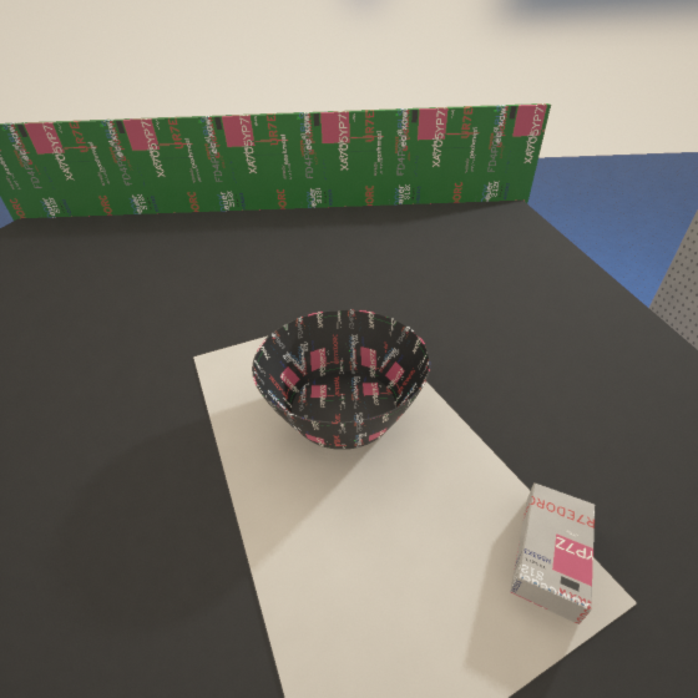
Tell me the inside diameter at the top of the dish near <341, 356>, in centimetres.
15
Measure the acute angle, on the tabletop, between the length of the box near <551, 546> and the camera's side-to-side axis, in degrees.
63
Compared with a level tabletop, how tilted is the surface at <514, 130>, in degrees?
90
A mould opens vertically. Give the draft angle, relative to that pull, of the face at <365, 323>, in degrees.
20
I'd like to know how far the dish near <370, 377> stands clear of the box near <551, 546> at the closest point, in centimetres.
10
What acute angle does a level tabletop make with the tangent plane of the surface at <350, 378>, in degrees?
1
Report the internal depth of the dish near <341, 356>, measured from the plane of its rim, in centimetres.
6
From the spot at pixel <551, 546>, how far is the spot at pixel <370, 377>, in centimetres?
21
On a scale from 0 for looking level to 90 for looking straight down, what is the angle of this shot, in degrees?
38
